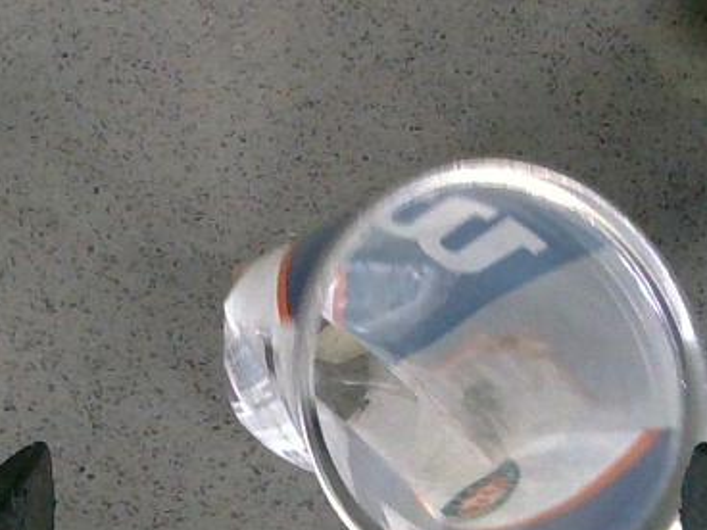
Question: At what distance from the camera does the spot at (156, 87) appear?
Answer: about 33.3 cm

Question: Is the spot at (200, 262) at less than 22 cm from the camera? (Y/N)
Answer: N

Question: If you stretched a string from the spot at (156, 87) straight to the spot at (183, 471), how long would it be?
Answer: about 16.7 cm

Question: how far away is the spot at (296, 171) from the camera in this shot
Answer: about 33.8 cm

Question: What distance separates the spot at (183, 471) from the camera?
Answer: about 32.1 cm

